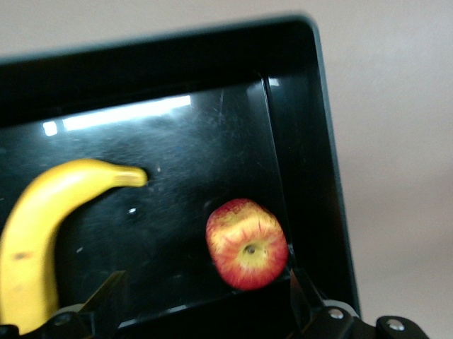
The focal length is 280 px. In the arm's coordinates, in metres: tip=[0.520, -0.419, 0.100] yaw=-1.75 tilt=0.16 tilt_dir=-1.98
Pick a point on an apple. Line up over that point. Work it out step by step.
Apple: pixel (248, 246)
Spot straight below the gripper: (203, 234)
Error right in the image ~ 0.033 m
Error up in the image ~ -0.003 m
Image right, in the arm's axes = (cos(yaw), sin(yaw)) = (cos(-1.75), sin(-1.75)) = (-0.178, -0.984)
Image up, in the arm's axes = (-sin(yaw), cos(yaw)) = (0.984, -0.178)
Move = error right * image right + error up * image up = 0.033 * (-0.178, -0.984) + (-0.003) * (0.984, -0.178) = (-0.009, -0.032) m
Target = tip + move = (0.520, -0.419) + (-0.009, -0.032) = (0.511, -0.451) m
Length of the move = sqrt((-0.009)**2 + (-0.032)**2) = 0.033 m
Already lined up (within 0.02 m)? 0.033 >= 0.02, so no
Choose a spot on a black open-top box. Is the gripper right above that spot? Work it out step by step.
Black open-top box: pixel (217, 109)
Spot straight below the gripper: (203, 234)
Error right in the image ~ 0.019 m
Error up in the image ~ 0.109 m
Image right, in the arm's axes = (cos(yaw), sin(yaw)) = (cos(-1.75), sin(-1.75)) = (-0.178, -0.984)
Image up, in the arm's axes = (-sin(yaw), cos(yaw)) = (0.984, -0.178)
Move = error right * image right + error up * image up = 0.019 * (-0.178, -0.984) + 0.109 * (0.984, -0.178) = (0.104, -0.038) m
Target = tip + move = (0.520, -0.419) + (0.104, -0.038) = (0.624, -0.457) m
Length of the move = sqrt(0.104**2 + (-0.038)**2) = 0.111 m
Lined up (within 0.02 m)? 0.111 >= 0.02, so no
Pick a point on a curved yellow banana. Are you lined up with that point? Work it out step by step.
Curved yellow banana: pixel (29, 298)
Spot straight below the gripper: (203, 234)
Error right in the image ~ -0.142 m
Error up in the image ~ -0.042 m
Image right, in the arm's axes = (cos(yaw), sin(yaw)) = (cos(-1.75), sin(-1.75)) = (-0.178, -0.984)
Image up, in the arm's axes = (-sin(yaw), cos(yaw)) = (0.984, -0.178)
Move = error right * image right + error up * image up = -0.142 * (-0.178, -0.984) + (-0.042) * (0.984, -0.178) = (-0.016, 0.147) m
Target = tip + move = (0.520, -0.419) + (-0.016, 0.147) = (0.504, -0.272) m
Length of the move = sqrt((-0.016)**2 + 0.147**2) = 0.148 m
Lined up (within 0.02 m)? 0.148 >= 0.02, so no
